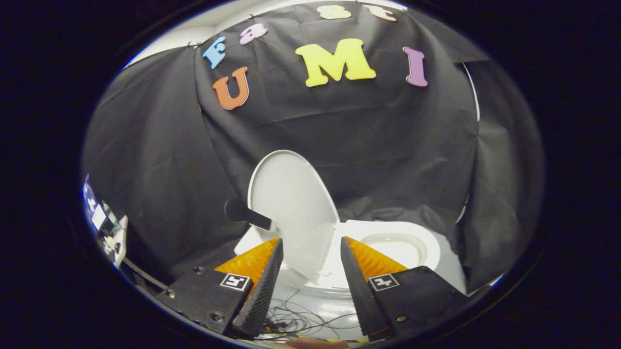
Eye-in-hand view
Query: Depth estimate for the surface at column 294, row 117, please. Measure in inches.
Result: 35.8 inches
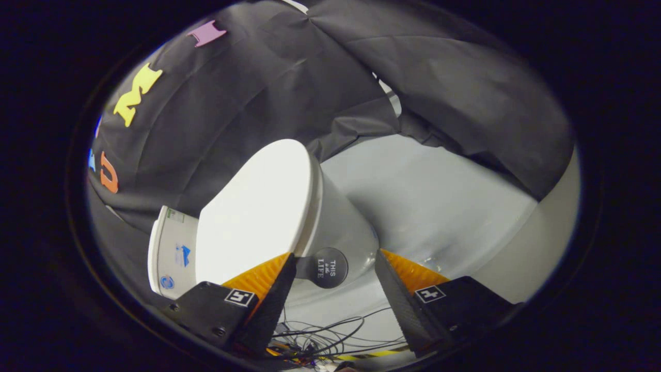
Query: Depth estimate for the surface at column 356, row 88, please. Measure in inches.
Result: 25.1 inches
